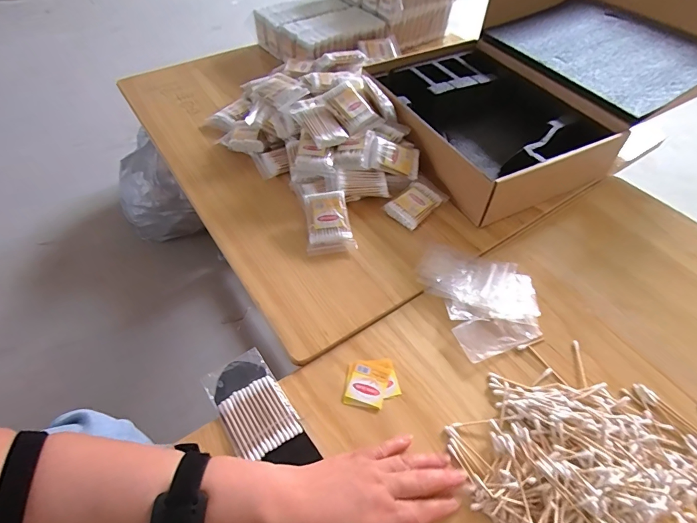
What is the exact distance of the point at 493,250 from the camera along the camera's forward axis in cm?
53.4

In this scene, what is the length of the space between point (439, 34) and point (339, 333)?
2.930 ft

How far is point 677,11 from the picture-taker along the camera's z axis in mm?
737

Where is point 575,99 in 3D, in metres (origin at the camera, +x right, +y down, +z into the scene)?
(0.381, -0.271, 0.647)

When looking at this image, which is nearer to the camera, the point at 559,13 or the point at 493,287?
the point at 493,287

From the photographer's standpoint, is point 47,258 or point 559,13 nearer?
point 559,13

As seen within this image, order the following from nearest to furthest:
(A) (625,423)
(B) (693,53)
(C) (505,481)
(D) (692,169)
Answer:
(C) (505,481) → (A) (625,423) → (B) (693,53) → (D) (692,169)

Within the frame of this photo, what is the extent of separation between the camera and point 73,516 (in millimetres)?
266

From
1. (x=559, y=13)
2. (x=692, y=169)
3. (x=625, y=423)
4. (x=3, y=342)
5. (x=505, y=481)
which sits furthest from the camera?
(x=692, y=169)

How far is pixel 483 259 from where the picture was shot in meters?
0.524

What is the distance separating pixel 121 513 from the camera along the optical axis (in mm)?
271

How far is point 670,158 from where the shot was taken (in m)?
1.623

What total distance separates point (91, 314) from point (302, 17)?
95.2 centimetres

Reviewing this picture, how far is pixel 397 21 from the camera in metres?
0.851

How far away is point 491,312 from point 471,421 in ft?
0.424

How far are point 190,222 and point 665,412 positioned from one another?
3.767 feet

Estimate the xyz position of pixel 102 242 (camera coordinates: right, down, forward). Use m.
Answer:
(-0.804, -0.062, 1.261)

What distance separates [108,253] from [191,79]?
0.686 meters

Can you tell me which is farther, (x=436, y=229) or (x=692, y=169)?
(x=692, y=169)

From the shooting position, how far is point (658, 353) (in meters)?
0.441

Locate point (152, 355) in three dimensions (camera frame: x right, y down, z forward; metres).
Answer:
(-0.528, 0.254, 1.041)

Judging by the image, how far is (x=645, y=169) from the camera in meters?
1.549

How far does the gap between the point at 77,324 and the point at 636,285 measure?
1249mm
